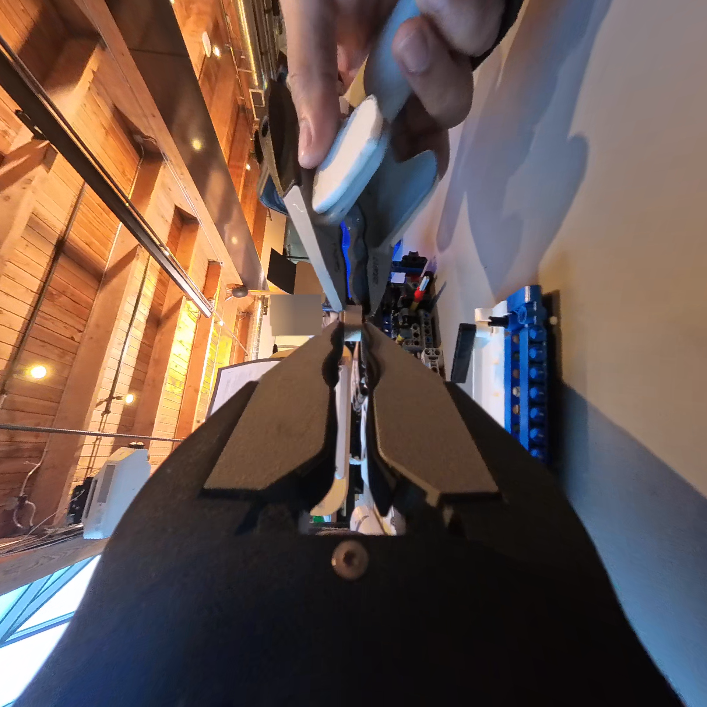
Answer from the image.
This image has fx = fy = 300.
<question>is the spot at pixel 607,69 nearer to camera compared to the spot at pixel 114,29</question>
<answer>yes</answer>
<question>Tell me how far into the scene the spot at pixel 445,148 sits, measured from the camera.</question>
<answer>By my estimate, the spot at pixel 445,148 is 0.6 ft from the camera.</answer>
<question>farther from camera: the spot at pixel 97,351 or the spot at pixel 379,339?</question>
<answer>Of the pair the spot at pixel 97,351 and the spot at pixel 379,339, the one farther out is the spot at pixel 97,351.</answer>
